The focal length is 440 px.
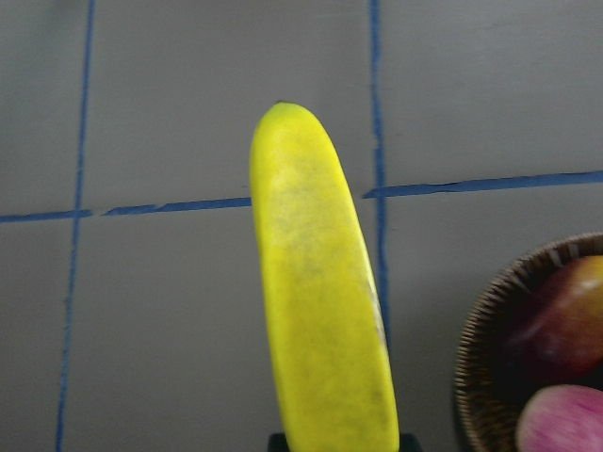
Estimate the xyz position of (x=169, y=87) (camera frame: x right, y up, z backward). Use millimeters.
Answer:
(-167, 173, -546)

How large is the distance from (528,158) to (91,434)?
1.834ft

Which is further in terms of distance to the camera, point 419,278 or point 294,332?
point 419,278

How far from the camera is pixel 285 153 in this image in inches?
5.91

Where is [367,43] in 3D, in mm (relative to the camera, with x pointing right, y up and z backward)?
(69, 192, -462)

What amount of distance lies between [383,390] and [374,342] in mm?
14

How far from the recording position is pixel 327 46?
1.568 ft

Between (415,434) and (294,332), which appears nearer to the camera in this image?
(294,332)

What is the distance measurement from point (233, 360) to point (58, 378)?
0.246 meters

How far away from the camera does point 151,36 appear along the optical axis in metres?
0.568

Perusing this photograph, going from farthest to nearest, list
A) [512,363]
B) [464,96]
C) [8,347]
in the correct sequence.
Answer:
1. [8,347]
2. [464,96]
3. [512,363]

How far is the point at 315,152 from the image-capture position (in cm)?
15.1

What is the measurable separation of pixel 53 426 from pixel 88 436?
2.23 inches

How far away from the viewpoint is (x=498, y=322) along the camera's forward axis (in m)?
0.354

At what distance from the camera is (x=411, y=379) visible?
39.9 cm

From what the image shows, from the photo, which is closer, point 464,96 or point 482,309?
point 482,309

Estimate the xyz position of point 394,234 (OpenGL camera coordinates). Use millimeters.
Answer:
(89, -9, -424)

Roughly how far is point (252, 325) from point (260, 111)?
238 mm

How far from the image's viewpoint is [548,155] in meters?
0.387

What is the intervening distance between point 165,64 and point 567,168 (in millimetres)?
467

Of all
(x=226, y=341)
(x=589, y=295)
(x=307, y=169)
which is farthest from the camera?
(x=226, y=341)

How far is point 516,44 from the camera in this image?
1.344 feet

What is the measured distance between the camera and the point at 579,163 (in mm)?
377
